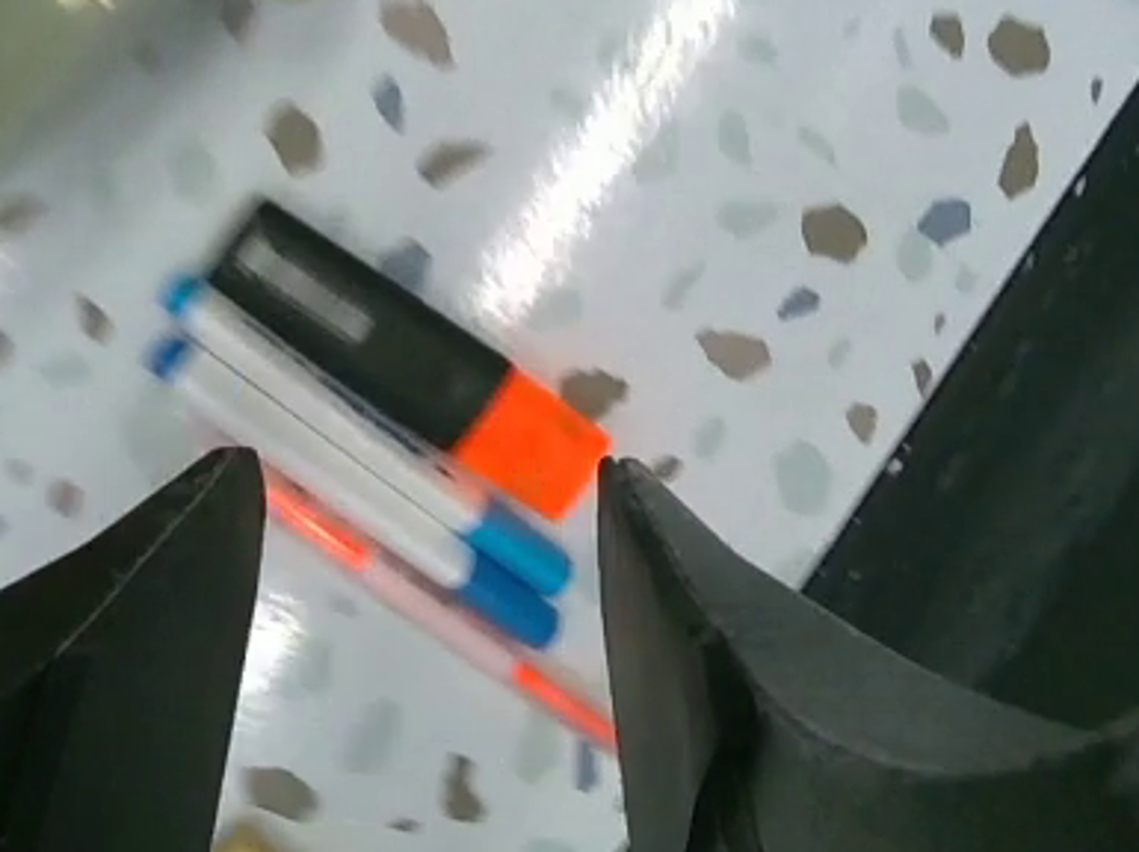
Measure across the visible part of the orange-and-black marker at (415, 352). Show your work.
Actual size ≈ 2.8 cm
Edge pixels: (376, 412), (441, 314)
Apparent size = √((441 - 376)² + (412 - 314)²) = 118 px
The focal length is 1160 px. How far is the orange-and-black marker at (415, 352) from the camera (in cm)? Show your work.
Distance = focal length × actual size / apparent size = 1160 × 2.8 / 118 = 27.5 cm
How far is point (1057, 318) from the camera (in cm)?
31.4
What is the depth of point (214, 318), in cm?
26.8
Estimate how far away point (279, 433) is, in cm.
27.2
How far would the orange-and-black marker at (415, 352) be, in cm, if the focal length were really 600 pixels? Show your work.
Distance = focal length × actual size / apparent size = 600 × 2.8 / 118 = 14.2 cm
